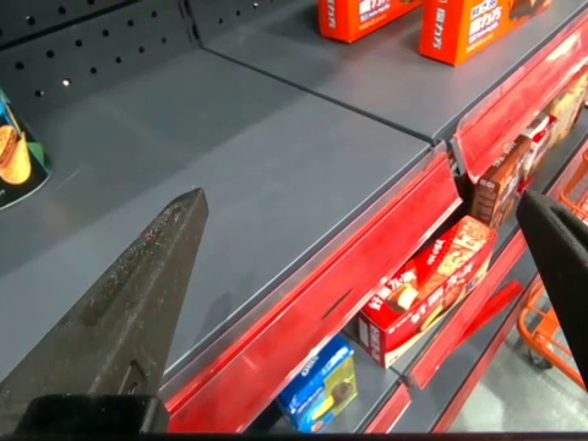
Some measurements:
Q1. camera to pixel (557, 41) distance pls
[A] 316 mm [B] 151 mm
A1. A

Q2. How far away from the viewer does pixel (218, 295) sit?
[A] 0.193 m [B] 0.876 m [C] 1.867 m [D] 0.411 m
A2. A

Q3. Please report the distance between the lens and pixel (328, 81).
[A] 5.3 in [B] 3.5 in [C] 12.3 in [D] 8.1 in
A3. C

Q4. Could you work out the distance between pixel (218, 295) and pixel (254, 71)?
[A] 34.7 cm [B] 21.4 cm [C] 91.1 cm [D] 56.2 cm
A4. B

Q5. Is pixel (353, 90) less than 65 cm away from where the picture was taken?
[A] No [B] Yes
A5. B

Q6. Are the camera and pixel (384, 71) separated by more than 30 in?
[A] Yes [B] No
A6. B

